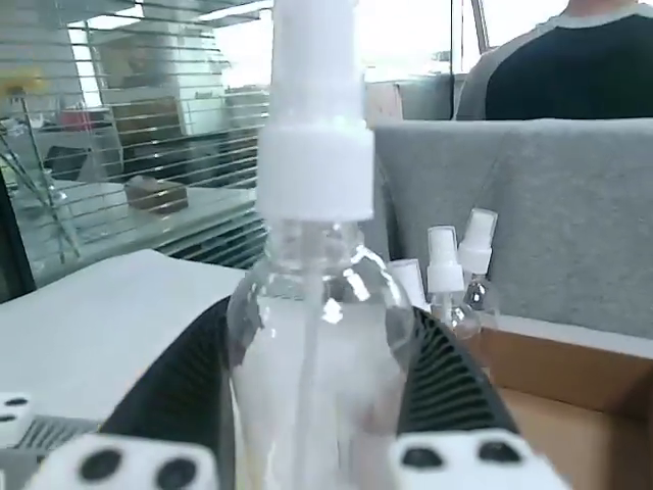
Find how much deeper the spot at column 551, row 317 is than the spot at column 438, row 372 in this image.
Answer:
Roughly 35.7cm farther from the camera.
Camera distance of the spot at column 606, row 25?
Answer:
Depth: 67.9cm.
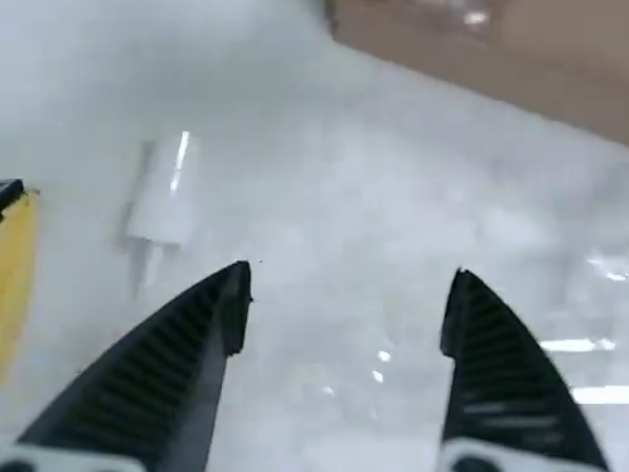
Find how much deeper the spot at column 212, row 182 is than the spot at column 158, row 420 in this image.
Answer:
Roughly 12.6cm farther from the camera.
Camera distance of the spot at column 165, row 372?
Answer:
Depth: 10.1cm.
